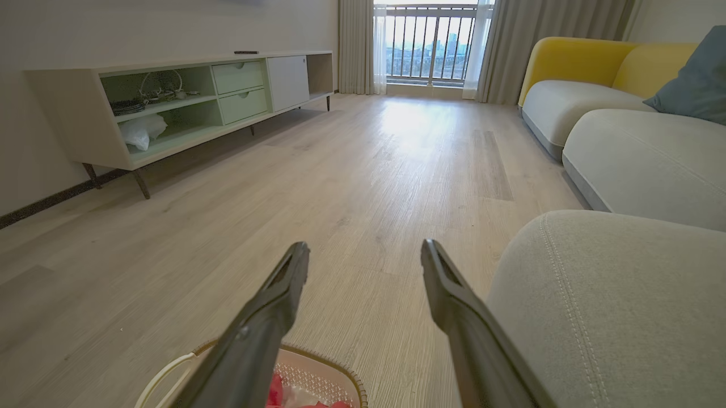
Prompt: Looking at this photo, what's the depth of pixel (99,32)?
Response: About 1.128 m.

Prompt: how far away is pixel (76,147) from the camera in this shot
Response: About 1.113 m.

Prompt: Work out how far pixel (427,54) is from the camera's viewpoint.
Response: About 3.289 m.

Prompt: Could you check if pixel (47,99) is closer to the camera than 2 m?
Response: Yes.

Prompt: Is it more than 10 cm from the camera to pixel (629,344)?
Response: Yes.

